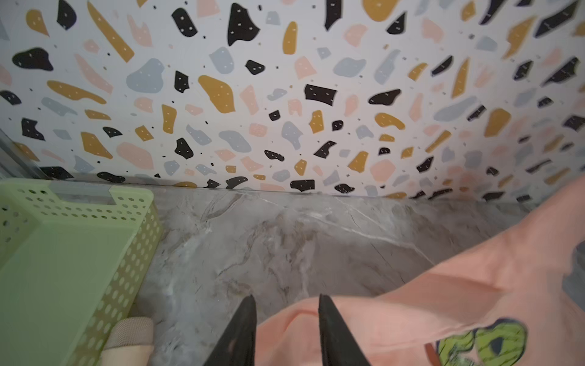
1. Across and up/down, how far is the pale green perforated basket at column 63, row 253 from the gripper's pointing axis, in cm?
left 34.0 cm, then down 13.0 cm
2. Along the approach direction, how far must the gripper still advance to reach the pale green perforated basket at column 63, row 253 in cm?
18.3 cm
